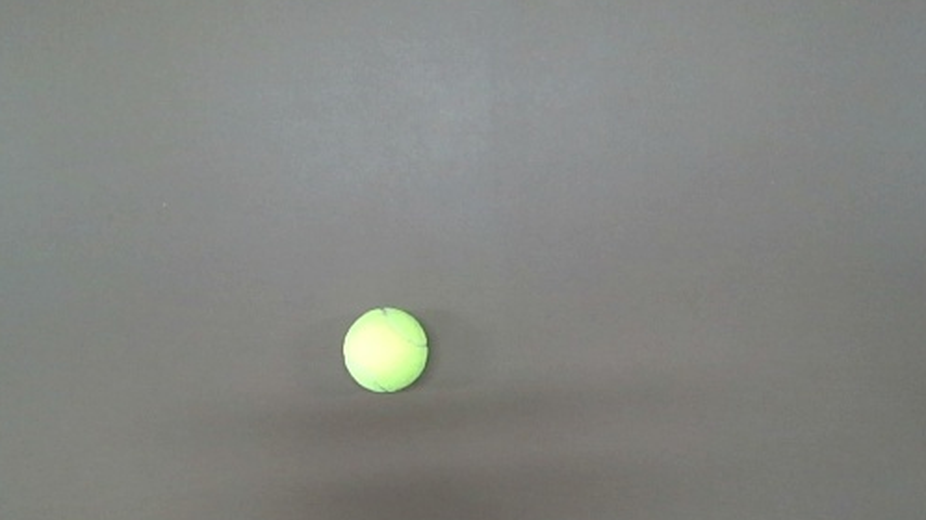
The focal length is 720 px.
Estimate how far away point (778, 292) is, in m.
0.585
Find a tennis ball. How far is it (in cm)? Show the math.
Location: (385, 340)
Endpoints: (385, 307), (385, 392)
Size in the image = 392 - 307 = 85 px
Actual size ≈ 6.7 cm
Distance from the camera = focal length * actual size / size in the image = 720 * 6.7 / 85 = 56.8 cm
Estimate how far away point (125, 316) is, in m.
0.595
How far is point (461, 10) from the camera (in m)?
0.554
